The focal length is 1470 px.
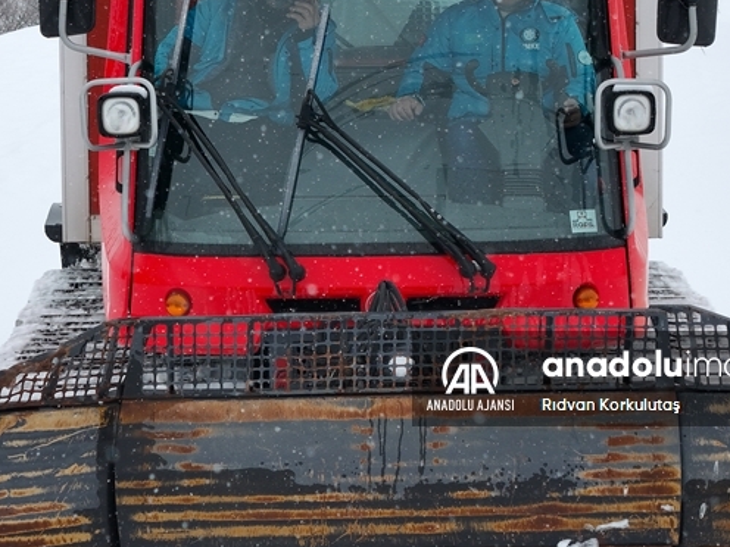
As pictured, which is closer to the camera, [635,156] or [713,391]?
[713,391]

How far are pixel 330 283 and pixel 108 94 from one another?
2.91 feet

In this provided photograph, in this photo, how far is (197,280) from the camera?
453cm

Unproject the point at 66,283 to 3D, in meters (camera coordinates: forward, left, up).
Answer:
(6.25, 1.27, -0.04)

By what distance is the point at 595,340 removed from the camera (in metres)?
4.14

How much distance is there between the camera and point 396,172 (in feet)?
14.7

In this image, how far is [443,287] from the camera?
449cm

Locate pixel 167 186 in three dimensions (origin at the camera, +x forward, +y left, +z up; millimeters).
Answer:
(4598, 623, 275)

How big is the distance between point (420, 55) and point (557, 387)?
3.86ft

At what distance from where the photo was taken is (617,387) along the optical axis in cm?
404

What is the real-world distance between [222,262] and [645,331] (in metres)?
1.29

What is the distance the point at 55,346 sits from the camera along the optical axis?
194 inches

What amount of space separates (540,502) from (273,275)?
105 cm

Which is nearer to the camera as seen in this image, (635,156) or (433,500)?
(433,500)

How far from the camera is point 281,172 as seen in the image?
4507 mm

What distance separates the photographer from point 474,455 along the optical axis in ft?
13.2

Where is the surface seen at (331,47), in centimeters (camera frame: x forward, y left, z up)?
(455, 10, 70)

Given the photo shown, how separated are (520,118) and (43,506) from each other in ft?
6.13

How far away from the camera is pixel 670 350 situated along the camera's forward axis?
406cm

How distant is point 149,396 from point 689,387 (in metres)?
1.47
